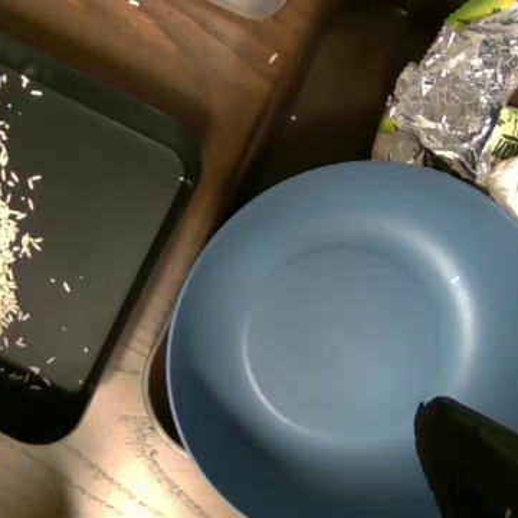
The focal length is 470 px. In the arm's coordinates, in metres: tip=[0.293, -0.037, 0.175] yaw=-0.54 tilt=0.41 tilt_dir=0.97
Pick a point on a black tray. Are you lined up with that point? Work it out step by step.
Black tray: at (112, 153)
Spot straight below the gripper: (189, 313)
Gap right in the image: about -0.044 m
Gap up in the image: about 0.088 m
Image right, in the arm's axes = (cos(yaw), sin(yaw)) = (cos(-0.54), sin(-0.54)) = (0.858, -0.514)
Image up, in the arm's axes = (-sin(yaw), cos(yaw)) = (0.514, 0.858)
Move = gap right * image right + gap up * image up = -0.044 * (0.858, -0.514) + 0.088 * (0.514, 0.858) = (0.007, 0.098) m
New position = tip + move = (0.293, -0.037) + (0.007, 0.098) = (0.300, 0.061) m
Distance to move = sqrt(0.007^2 + 0.098^2) = 0.098 m
Lined up (within 0.02 m)? 0.098 >= 0.02, so no
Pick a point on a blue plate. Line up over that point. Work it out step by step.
Blue plate: at (371, 301)
Spot straight below the gripper: (189, 313)
Gap right in the image: about 0.108 m
Gap up in the image: about 0.002 m
Image right, in the arm's axes = (cos(yaw), sin(yaw)) = (cos(-0.54), sin(-0.54)) = (0.858, -0.514)
Image up, in the arm's axes = (-sin(yaw), cos(yaw)) = (0.514, 0.858)
Move = gap right * image right + gap up * image up = 0.108 * (0.858, -0.514) + 0.002 * (0.514, 0.858) = (0.094, -0.054) m
New position = tip + move = (0.293, -0.037) + (0.094, -0.054) = (0.387, -0.091) m
Distance to move = sqrt(0.094^2 + (-0.054)^2) = 0.108 m
Lined up to begin with (within 0.02 m)? 0.108 >= 0.02, so no
